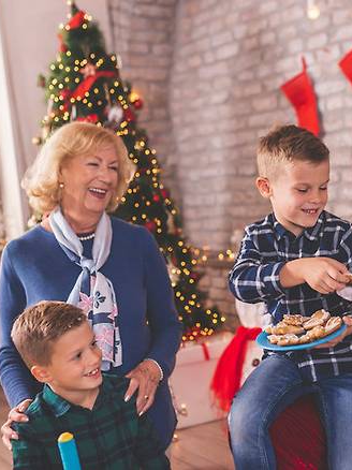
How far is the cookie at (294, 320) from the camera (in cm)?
170.1
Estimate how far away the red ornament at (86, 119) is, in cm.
376.6
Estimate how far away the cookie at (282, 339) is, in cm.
160.1
